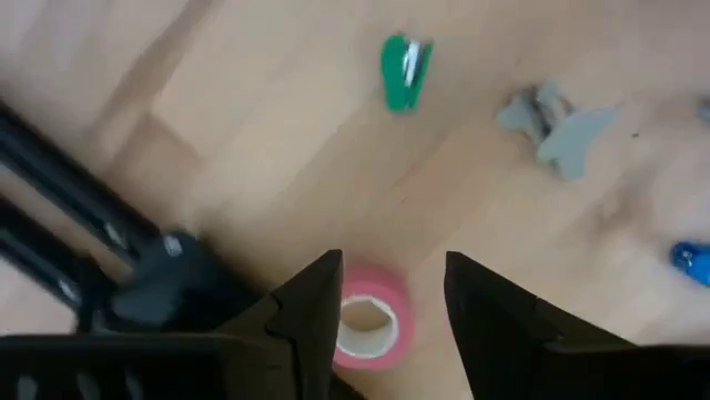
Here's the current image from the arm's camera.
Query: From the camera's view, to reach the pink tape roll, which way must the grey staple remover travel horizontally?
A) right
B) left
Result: B
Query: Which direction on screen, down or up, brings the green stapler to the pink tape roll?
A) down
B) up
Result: A
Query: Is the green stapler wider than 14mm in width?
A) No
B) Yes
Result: B
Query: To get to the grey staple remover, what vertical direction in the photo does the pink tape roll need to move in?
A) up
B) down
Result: A
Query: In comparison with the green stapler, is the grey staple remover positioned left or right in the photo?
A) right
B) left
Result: A
